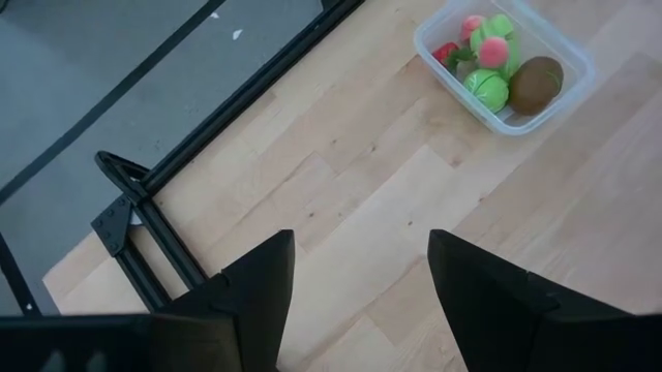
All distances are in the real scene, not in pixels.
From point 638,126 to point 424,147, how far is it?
233mm

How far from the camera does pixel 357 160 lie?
416 millimetres

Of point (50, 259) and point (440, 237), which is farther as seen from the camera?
point (50, 259)

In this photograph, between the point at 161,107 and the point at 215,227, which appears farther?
the point at 161,107

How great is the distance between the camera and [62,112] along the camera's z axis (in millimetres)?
1626

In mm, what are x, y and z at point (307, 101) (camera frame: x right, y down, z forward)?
(-35, -117, 446)

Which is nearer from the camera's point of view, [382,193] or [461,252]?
[461,252]

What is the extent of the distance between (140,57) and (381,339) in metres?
1.778

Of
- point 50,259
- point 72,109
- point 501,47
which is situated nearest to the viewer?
point 501,47

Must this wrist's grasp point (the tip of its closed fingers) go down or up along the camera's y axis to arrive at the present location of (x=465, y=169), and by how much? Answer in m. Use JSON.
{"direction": "up", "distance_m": 0.042}

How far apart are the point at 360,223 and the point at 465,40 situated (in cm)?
26.3

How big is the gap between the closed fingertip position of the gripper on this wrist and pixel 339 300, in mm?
293

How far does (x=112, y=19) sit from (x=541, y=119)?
6.786 ft

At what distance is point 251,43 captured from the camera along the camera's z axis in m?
1.495

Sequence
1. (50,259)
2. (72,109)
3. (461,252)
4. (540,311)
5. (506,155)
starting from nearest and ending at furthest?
1. (540,311)
2. (461,252)
3. (506,155)
4. (50,259)
5. (72,109)

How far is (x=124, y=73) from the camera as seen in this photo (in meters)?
1.601

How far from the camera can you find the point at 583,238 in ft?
1.159

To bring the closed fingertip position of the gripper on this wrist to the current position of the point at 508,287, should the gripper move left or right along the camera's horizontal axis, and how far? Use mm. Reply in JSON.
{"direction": "right", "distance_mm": 25}

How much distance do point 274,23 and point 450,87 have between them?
4.444 feet

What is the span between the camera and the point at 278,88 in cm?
45.8

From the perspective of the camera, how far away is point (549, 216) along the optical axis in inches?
14.33

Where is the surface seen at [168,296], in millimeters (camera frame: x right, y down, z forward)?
(-206, 133, 414)

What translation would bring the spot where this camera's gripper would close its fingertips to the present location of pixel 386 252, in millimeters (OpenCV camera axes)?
(50, 54, 276)

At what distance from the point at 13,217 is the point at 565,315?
213.2cm

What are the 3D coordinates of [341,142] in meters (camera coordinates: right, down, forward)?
(0.010, -0.060, 0.425)

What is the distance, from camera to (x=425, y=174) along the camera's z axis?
39.8 cm

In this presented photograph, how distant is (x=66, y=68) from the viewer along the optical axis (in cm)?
167.9
